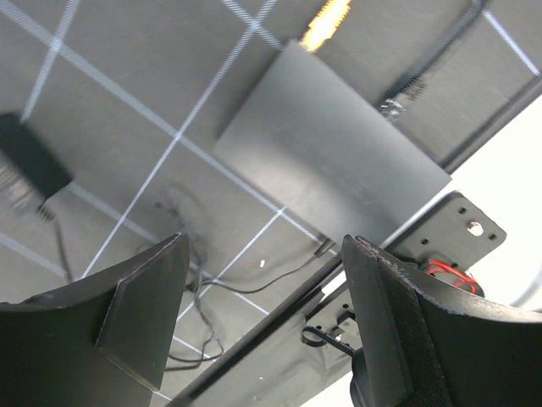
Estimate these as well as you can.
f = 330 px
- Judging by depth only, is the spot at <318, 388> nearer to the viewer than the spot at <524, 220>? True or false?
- false
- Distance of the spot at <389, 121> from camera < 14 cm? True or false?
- false
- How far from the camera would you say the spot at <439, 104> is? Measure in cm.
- 24.9 cm or so.
